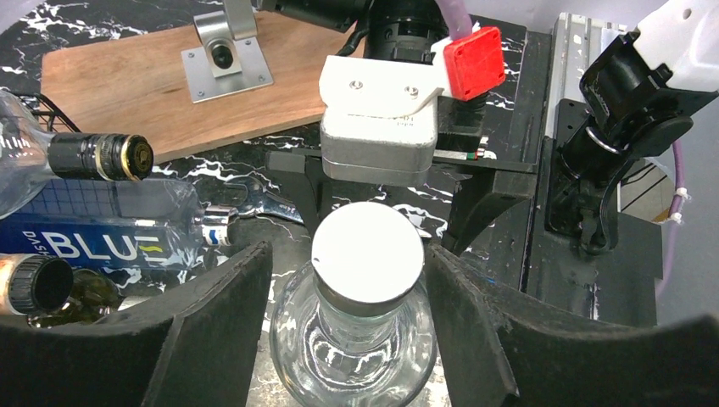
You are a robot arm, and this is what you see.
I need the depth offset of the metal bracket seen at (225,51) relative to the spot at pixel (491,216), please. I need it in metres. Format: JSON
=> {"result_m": 0.207}
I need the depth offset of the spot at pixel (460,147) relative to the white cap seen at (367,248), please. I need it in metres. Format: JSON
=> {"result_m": 0.072}
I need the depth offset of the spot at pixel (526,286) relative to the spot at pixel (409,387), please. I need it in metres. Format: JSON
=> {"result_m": 0.195}
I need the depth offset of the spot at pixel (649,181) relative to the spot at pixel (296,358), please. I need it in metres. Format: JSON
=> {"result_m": 0.258}
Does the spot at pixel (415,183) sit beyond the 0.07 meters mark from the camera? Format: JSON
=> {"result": true}
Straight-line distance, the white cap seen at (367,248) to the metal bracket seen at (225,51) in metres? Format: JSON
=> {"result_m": 0.396}
